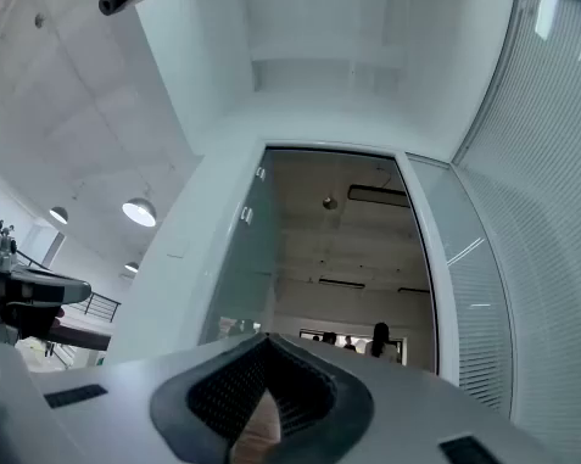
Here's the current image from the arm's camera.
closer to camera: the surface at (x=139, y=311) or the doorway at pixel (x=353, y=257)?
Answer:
The surface at (x=139, y=311) is nearer the lens.
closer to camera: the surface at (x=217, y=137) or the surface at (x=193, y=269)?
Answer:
The surface at (x=193, y=269) is nearer the lens.
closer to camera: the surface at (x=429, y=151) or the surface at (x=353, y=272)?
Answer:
The surface at (x=429, y=151) is nearer the lens.
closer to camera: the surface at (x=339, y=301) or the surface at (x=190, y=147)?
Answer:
The surface at (x=190, y=147) is nearer the lens.
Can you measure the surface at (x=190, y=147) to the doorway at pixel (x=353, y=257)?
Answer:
~4.46 meters
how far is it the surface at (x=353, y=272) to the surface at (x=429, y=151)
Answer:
4.35 meters or so.
